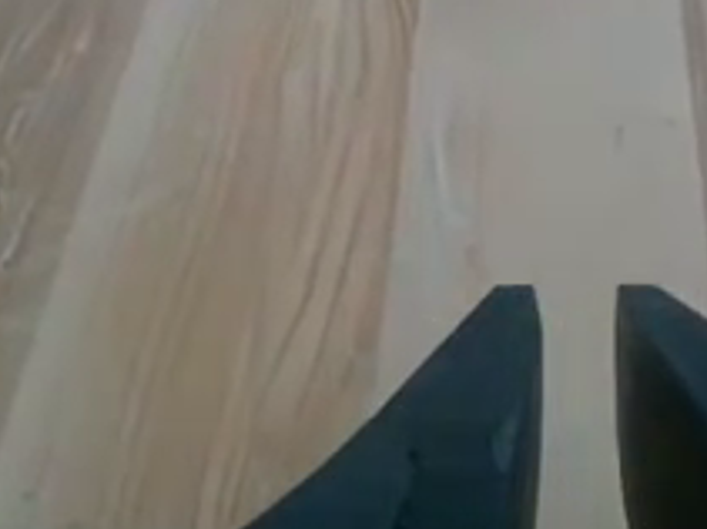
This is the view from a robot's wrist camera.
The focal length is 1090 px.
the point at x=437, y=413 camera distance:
0.076m
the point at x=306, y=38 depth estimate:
0.172m
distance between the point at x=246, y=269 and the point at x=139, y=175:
0.023m
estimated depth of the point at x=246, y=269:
0.149m
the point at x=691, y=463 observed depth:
0.078m
